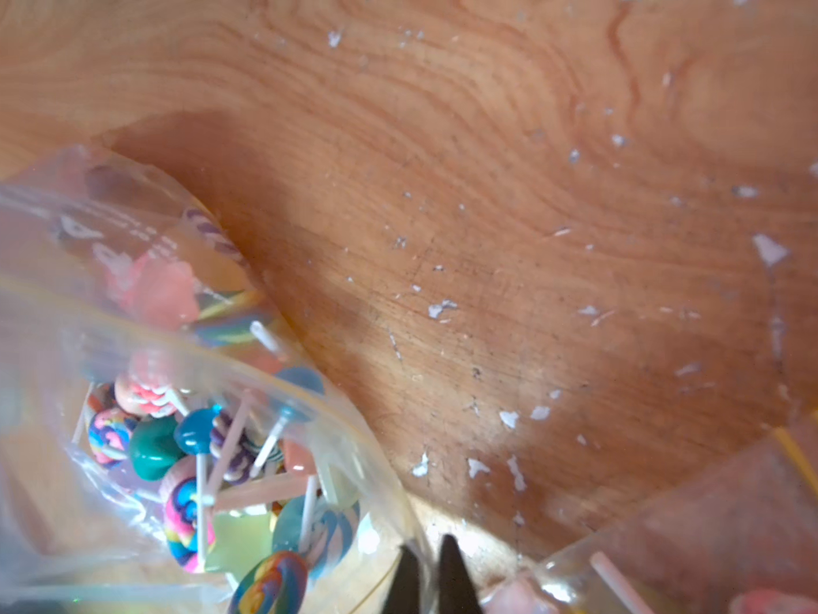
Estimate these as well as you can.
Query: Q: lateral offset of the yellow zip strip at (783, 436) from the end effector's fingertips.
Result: Right 67 mm.
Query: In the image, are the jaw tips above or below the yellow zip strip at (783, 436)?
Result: Below.
